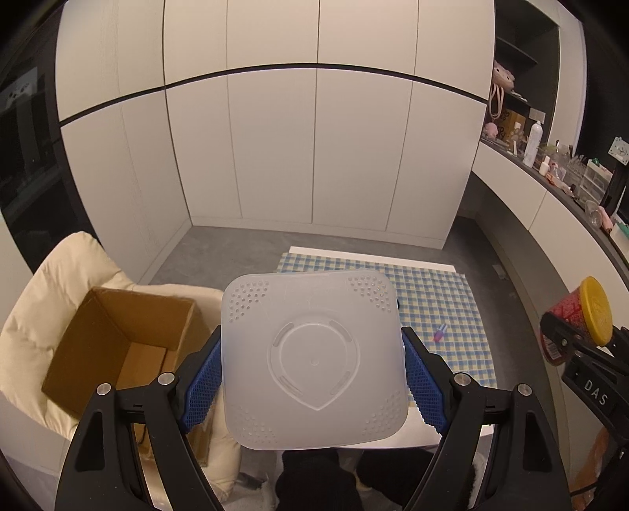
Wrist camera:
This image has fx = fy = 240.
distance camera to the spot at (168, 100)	98 centimeters
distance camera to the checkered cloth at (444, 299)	61 centimeters
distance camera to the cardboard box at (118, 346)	44 centimeters
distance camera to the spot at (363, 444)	35 centimeters
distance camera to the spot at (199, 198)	146 centimeters
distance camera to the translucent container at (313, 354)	9 centimeters
